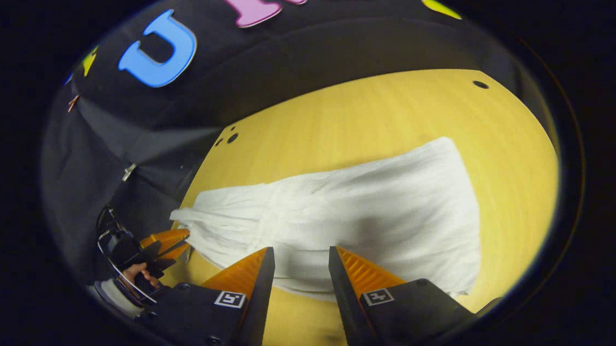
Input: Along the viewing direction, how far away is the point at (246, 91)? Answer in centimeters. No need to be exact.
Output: Measured from the camera, the point at (246, 91) is 51 cm away.
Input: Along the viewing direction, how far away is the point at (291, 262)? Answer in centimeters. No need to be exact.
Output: Measured from the camera, the point at (291, 262) is 21 cm away.
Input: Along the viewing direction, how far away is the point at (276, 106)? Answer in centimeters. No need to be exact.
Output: Measured from the camera, the point at (276, 106) is 63 cm away.
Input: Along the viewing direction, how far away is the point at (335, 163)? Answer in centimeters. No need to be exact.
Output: Measured from the camera, the point at (335, 163) is 32 cm away.
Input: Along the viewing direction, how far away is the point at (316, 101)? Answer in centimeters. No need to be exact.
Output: Measured from the camera, the point at (316, 101) is 50 cm away.
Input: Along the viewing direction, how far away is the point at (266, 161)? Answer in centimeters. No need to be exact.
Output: Measured from the camera, the point at (266, 161) is 42 cm away.
